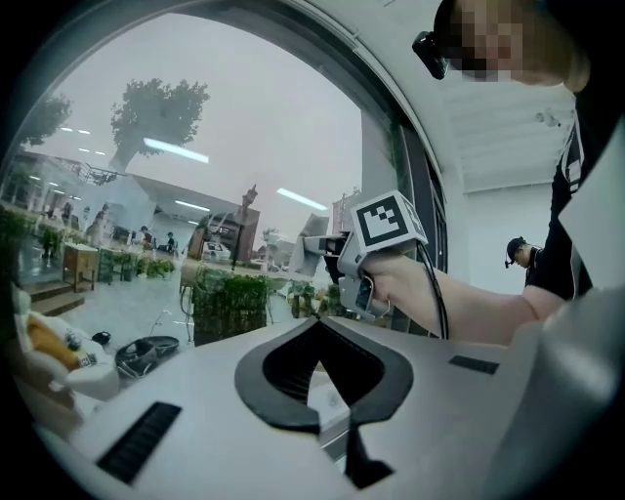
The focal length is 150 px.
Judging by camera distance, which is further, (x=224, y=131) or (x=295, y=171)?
(x=295, y=171)

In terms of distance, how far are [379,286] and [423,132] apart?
5.113ft

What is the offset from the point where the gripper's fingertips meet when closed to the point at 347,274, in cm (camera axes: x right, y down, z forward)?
(3.5, -1.7, 8.0)

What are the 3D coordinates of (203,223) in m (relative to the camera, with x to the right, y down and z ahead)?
(-0.343, -0.074, 0.392)

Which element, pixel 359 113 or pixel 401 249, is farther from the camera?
pixel 359 113

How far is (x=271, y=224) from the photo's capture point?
1.704 feet

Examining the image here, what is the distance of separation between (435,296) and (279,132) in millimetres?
727

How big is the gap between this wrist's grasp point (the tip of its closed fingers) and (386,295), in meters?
0.11

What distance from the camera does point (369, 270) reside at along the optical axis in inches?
7.05

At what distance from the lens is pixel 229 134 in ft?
1.36

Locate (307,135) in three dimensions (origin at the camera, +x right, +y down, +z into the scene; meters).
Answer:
(-0.034, -0.531, 0.602)

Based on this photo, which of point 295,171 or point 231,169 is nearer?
point 231,169

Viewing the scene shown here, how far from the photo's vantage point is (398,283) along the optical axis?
165 millimetres

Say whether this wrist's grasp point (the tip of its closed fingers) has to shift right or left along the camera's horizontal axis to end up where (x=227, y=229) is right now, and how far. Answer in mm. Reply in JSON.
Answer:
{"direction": "left", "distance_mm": 287}

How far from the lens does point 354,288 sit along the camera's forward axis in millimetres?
190

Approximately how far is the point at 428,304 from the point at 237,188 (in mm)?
568

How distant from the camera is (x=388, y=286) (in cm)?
17.3

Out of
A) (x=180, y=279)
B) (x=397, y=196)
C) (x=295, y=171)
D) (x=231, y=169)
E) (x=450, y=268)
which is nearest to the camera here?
(x=397, y=196)

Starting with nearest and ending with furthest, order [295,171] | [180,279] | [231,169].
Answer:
[180,279] → [231,169] → [295,171]

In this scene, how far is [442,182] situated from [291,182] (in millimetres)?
1792

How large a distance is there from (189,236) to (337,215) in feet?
1.98

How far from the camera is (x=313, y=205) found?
63.1 centimetres

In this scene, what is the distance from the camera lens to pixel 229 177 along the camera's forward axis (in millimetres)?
434

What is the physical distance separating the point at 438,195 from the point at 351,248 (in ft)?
5.77

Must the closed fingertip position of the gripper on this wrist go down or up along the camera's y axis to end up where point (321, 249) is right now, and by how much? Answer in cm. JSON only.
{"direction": "up", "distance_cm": 4.9}

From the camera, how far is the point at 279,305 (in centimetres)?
48.8

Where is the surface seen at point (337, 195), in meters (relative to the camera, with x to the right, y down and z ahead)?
(0.115, -0.256, 0.708)
